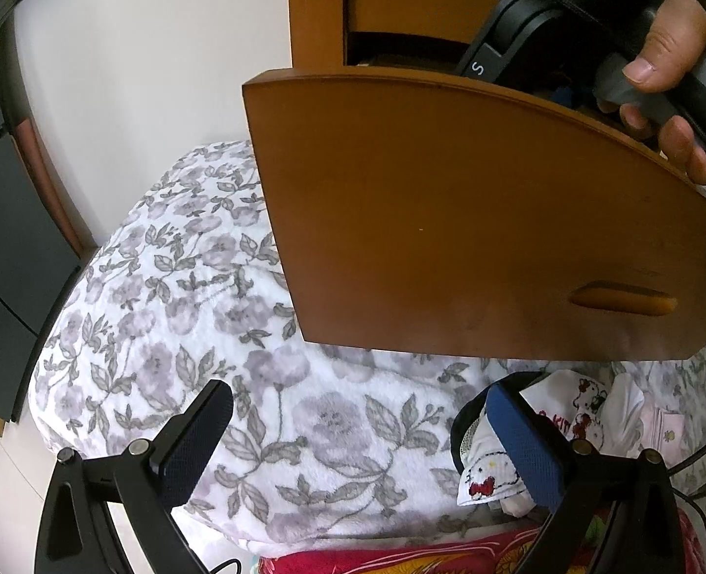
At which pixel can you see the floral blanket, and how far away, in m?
[203, 313], 0.333 m

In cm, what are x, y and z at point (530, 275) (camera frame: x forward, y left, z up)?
(11.1, -7.5, 0.5)

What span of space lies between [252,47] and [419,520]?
831mm

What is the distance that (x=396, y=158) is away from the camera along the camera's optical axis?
0.082 m

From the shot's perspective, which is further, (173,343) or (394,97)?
(173,343)

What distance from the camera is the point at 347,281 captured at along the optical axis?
0.427 ft

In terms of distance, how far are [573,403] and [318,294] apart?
212 mm

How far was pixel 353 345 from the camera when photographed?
0.176 metres

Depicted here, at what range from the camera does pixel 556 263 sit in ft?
0.338

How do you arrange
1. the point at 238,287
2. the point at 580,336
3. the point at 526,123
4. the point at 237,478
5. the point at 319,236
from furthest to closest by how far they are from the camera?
1. the point at 238,287
2. the point at 237,478
3. the point at 580,336
4. the point at 319,236
5. the point at 526,123

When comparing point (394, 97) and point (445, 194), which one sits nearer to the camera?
point (394, 97)

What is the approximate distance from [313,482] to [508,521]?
188mm

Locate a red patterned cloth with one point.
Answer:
(408,573)

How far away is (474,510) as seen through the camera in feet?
0.654

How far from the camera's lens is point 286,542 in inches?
7.14

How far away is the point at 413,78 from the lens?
2.52 inches

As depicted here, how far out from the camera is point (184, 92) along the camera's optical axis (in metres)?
0.558

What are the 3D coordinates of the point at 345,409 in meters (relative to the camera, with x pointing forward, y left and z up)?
(0.267, 0.008, -0.115)

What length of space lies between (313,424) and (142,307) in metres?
0.283
